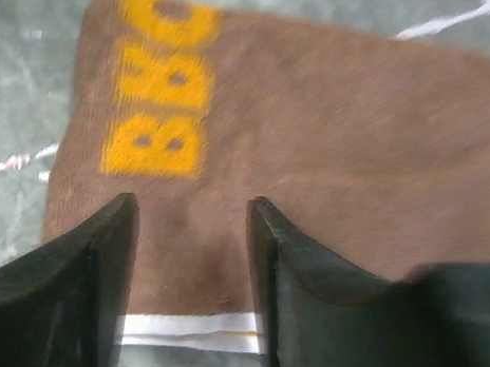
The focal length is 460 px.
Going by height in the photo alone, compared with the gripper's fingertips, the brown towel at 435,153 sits higher.
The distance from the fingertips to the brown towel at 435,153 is 0.10 m.
